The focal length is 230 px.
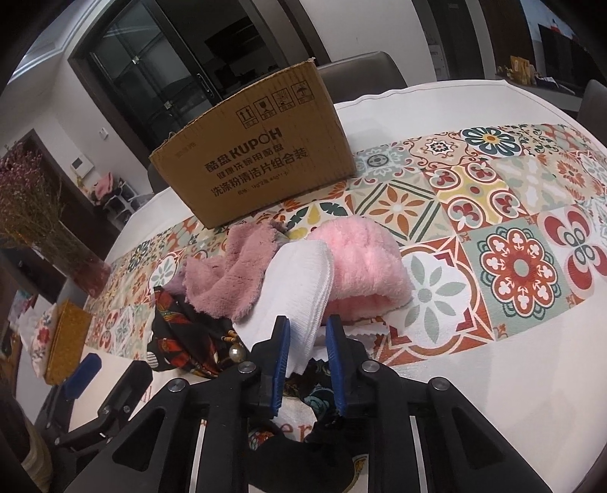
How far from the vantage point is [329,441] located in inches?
3.70

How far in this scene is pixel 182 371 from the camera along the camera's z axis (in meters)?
0.207

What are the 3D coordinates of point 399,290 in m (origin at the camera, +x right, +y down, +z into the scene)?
(0.056, 0.018, 0.132)

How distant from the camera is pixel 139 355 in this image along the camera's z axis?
25.2cm

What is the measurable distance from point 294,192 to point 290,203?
0.016 metres

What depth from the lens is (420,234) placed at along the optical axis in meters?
0.190

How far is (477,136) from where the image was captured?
23.3cm

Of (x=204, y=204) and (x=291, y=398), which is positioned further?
(x=204, y=204)

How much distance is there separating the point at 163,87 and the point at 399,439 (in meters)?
1.885

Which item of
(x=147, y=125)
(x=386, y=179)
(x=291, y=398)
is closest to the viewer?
(x=291, y=398)

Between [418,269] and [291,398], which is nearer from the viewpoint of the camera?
[291,398]

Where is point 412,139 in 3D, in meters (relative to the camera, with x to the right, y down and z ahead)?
(0.152, -0.176, 0.281)

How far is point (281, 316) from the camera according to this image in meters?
0.115

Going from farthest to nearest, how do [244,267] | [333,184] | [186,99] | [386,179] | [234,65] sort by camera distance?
[234,65] > [186,99] > [333,184] > [386,179] > [244,267]

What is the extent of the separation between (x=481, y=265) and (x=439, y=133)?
0.233 m

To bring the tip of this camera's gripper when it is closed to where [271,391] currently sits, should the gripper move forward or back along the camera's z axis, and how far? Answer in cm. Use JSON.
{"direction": "back", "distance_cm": 6.1}

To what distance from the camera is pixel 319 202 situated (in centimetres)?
27.4

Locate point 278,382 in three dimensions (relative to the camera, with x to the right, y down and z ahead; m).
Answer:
(-0.010, 0.043, 0.074)

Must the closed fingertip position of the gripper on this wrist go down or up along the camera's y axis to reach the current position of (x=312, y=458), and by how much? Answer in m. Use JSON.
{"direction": "down", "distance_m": 0.058}

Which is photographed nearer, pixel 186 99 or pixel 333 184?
pixel 333 184

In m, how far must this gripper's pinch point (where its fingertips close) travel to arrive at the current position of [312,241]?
0.048

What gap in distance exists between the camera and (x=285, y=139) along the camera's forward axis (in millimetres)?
230

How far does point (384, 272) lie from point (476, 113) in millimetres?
395

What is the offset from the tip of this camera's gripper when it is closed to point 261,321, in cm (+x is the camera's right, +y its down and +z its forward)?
(-3.1, 0.3, 1.9)

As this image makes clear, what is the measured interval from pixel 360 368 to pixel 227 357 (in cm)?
13.5

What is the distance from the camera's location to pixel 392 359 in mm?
142

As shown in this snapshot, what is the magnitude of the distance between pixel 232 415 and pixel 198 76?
1.678 m
